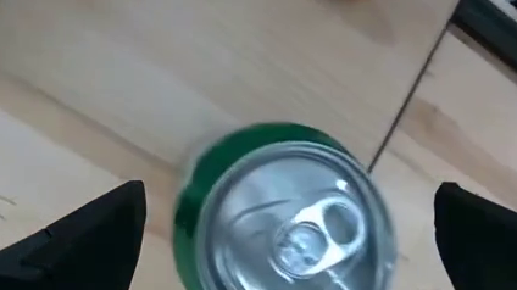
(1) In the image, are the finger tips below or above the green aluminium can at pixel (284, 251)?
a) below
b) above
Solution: b
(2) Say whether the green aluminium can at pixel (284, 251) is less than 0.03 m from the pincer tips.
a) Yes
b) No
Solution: b
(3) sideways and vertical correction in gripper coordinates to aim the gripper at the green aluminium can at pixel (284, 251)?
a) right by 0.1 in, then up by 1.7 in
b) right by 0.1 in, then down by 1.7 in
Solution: b
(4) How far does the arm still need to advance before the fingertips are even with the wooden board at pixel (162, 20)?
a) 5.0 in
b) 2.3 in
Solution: a
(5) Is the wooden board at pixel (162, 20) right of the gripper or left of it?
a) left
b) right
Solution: a
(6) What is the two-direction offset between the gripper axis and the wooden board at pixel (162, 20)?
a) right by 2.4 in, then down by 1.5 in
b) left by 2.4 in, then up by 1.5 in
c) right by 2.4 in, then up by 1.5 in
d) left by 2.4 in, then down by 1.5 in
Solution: b
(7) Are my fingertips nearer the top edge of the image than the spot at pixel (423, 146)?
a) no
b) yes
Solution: a
